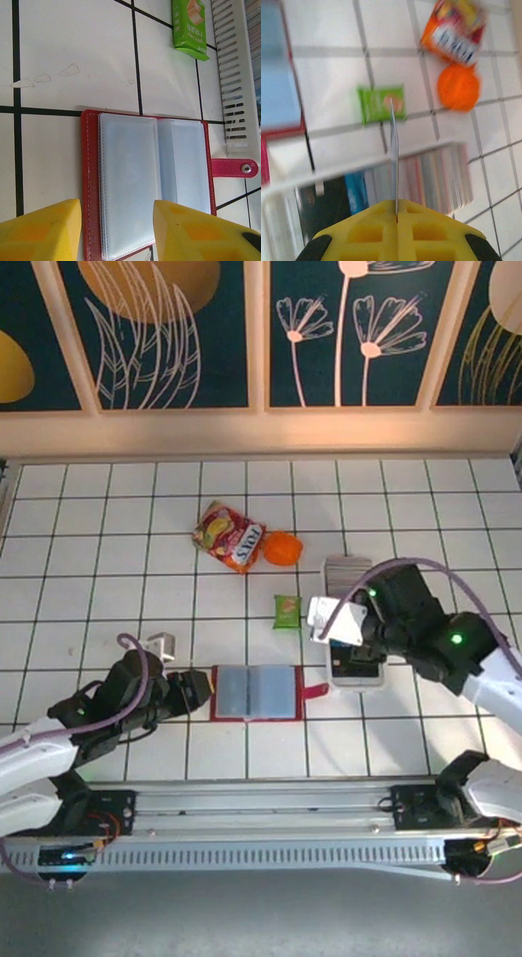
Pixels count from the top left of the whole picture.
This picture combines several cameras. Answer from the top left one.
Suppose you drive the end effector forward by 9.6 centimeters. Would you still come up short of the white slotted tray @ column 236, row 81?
Yes
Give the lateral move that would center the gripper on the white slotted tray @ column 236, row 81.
Right 147 millimeters
